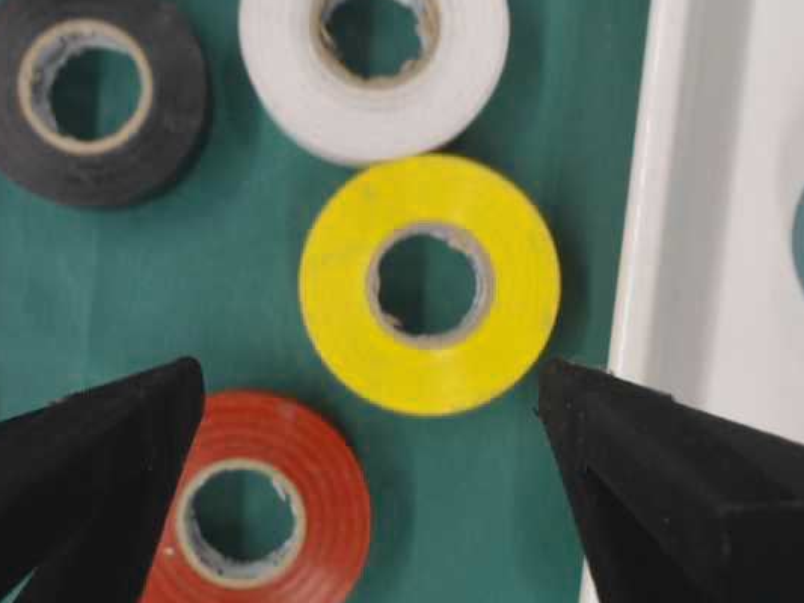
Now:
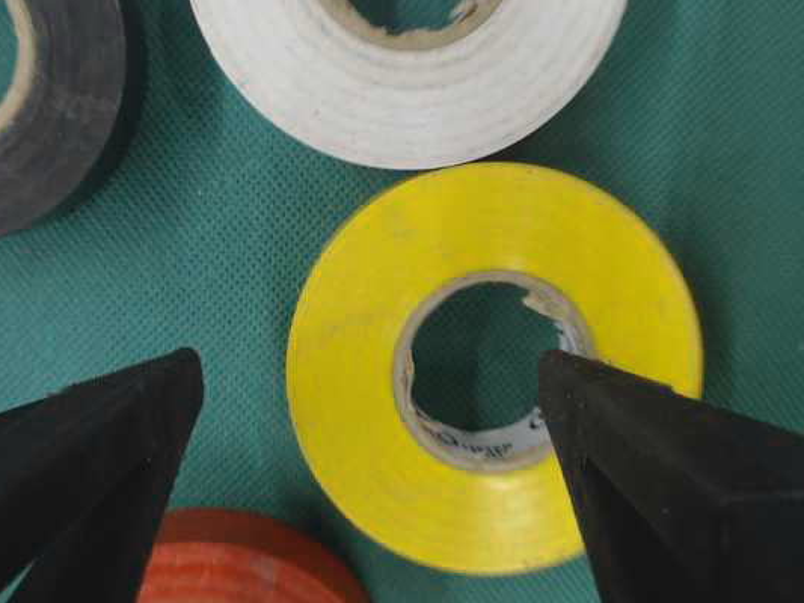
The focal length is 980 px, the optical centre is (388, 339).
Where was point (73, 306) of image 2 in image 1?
[163, 254]
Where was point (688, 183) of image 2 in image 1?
[555, 175]
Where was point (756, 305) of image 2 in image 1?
[602, 253]
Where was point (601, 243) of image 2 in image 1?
[494, 204]
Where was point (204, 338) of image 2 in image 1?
[246, 275]
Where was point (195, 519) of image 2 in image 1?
[240, 389]
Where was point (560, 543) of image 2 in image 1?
[476, 394]
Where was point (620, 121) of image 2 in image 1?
[511, 136]
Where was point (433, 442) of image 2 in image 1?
[393, 330]
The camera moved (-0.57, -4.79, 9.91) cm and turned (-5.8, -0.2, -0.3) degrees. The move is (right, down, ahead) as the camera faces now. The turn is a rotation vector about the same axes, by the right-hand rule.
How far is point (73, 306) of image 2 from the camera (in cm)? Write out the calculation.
Match in image 1: (163, 254)
Lens distortion: small
With the camera's turn undone = (163, 254) rotated by (5.8, 0.2, 0.3) degrees = (164, 152)
Shift in y = 152 - 306 = -154 px
Pixels from centre = 152 - 339 = -187 px
Depth = (focal length × move down - pixels from centre × move ahead) / shift = (980 × (-4.79) - (-187) × 9.91) / (-154) = (-4694.2 - (-1853.17)) / (-154) = -2841.03 / (-154) = 18.4 cm
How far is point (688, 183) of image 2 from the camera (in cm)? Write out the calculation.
Match in image 1: (555, 175)
Lens distortion: small
With the camera's turn undone = (555, 175) rotated by (5.8, 0.2, 0.3) degrees = (563, 72)
Shift in x = 563 - 688 = -125 px
Pixels from centre = 563 - 388 = 175 px
Depth = (focal length × move right - pixels from centre × move ahead) / shift = (980 × (-0.57) - 175 × 9.91) / (-125) = (-558.6 - 1734.25) / (-125) = -2292.85 / (-125) = 18.3 cm
